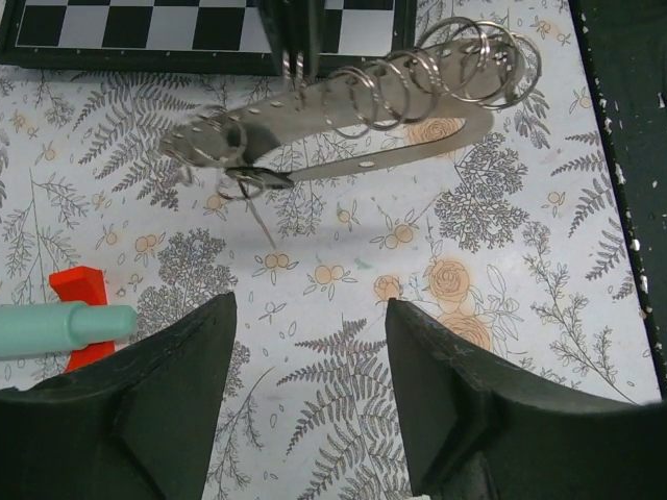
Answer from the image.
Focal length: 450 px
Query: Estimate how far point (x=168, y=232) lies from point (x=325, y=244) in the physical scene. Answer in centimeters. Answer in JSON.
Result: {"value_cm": 11.3}
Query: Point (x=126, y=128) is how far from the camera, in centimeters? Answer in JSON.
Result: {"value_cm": 33.5}
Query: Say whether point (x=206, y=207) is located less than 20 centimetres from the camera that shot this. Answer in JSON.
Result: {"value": false}
